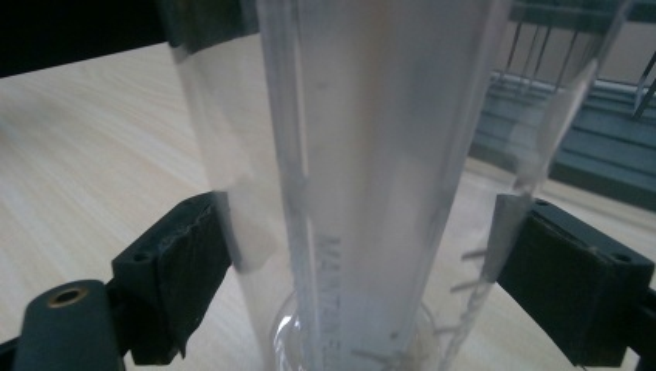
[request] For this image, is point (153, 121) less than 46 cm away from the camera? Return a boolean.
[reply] True
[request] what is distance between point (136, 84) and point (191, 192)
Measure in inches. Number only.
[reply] 9.2
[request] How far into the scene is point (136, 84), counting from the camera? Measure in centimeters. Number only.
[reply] 37.2
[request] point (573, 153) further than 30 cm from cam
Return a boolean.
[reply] False
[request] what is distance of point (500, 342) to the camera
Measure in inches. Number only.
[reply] 5.2
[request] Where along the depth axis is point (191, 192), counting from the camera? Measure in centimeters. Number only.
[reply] 21.2
